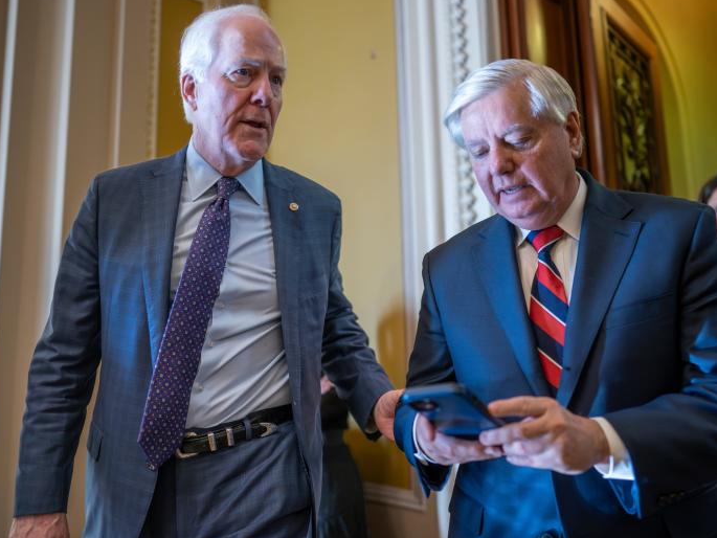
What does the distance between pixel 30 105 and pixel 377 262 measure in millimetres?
2140

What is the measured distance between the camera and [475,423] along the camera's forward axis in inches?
37.7

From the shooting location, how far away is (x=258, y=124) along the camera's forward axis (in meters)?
1.54

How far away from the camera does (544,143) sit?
1.25 m

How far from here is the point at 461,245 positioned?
1.37m

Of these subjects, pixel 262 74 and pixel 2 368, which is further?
pixel 2 368

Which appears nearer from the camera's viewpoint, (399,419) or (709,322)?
(709,322)

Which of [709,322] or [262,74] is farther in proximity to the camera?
[262,74]

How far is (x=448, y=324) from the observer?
1312 mm

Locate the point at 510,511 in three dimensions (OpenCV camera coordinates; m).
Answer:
(0.26, 0.42, 1.16)

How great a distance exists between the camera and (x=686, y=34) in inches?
168

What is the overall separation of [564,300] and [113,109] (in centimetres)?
318

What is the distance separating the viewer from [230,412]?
1.41 m

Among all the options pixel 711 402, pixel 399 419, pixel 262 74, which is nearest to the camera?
pixel 711 402

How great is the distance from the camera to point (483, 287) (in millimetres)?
1280

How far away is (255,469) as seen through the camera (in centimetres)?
137

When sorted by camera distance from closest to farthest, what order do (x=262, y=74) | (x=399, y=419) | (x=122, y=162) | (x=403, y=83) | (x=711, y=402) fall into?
(x=711, y=402)
(x=399, y=419)
(x=262, y=74)
(x=403, y=83)
(x=122, y=162)

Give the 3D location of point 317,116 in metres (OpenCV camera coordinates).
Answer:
(-0.23, -0.85, 3.64)

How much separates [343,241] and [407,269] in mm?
516

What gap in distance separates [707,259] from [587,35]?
2070 millimetres

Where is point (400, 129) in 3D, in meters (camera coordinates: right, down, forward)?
(0.19, -0.65, 3.07)

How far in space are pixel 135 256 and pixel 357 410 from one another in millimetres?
619

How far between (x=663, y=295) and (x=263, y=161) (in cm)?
99
